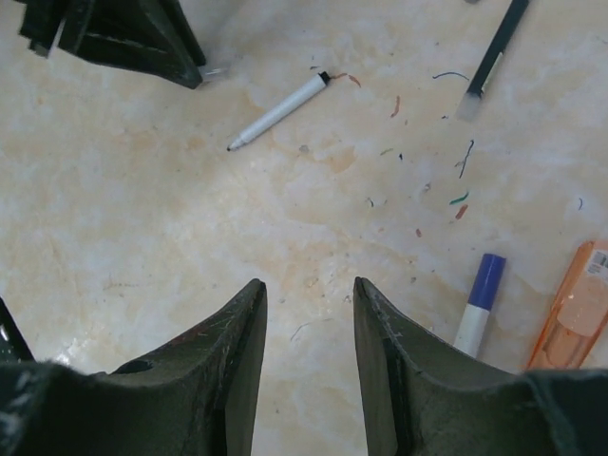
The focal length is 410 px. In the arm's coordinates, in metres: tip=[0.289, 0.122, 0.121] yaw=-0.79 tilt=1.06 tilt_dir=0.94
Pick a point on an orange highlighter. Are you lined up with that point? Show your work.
Orange highlighter: at (598, 275)
Spot straight below the gripper: (359, 293)
Error right in the picture ≈ 0.126 m
Error up in the picture ≈ 0.008 m
Picture right, in the arm's axes = (cos(yaw), sin(yaw)) = (cos(-0.79), sin(-0.79)) = (0.704, -0.710)
Picture up, in the arm's axes = (-sin(yaw), cos(yaw)) = (0.710, 0.704)
Move = error right × picture right + error up × picture up = 0.126 × (0.704, -0.710) + 0.008 × (0.710, 0.704) = (0.094, -0.084) m
Target = tip + move = (0.289, 0.122) + (0.094, -0.084) = (0.383, 0.038) m
Distance to move = √(0.094² + (-0.084)²) = 0.126 m
Lined up (within 0.02 m)? 0.126 ≥ 0.02, so no
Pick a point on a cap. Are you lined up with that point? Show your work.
Cap: at (493, 263)
Spot straight below the gripper: (359, 293)
Error right in the picture ≈ 0.076 m
Error up in the picture ≈ 0.016 m
Picture right, in the arm's axes = (cos(yaw), sin(yaw)) = (cos(-0.79), sin(-0.79)) = (0.704, -0.710)
Picture up, in the arm's axes = (-sin(yaw), cos(yaw)) = (0.710, 0.704)
Move = error right × picture right + error up × picture up = 0.076 × (0.704, -0.710) + 0.016 × (0.710, 0.704) = (0.065, -0.043) m
Target = tip + move = (0.289, 0.122) + (0.065, -0.043) = (0.354, 0.079) m
Distance to move = √(0.065² + (-0.043)²) = 0.078 m
Lined up (within 0.02 m)? 0.078 ≥ 0.02, so no
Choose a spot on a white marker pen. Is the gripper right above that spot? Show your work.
White marker pen: at (316, 85)
Spot straight below the gripper: (359, 293)
Error right in the picture ≈ -0.027 m
Error up in the picture ≈ 0.139 m
Picture right, in the arm's axes = (cos(yaw), sin(yaw)) = (cos(-0.79), sin(-0.79)) = (0.704, -0.710)
Picture up, in the arm's axes = (-sin(yaw), cos(yaw)) = (0.710, 0.704)
Move = error right × picture right + error up × picture up = -0.027 × (0.704, -0.710) + 0.139 × (0.710, 0.704) = (0.080, 0.117) m
Target = tip + move = (0.289, 0.122) + (0.080, 0.117) = (0.369, 0.239) m
Distance to move = √(0.080² + 0.117²) = 0.142 m
Lined up (within 0.02 m)? 0.142 ≥ 0.02, so no
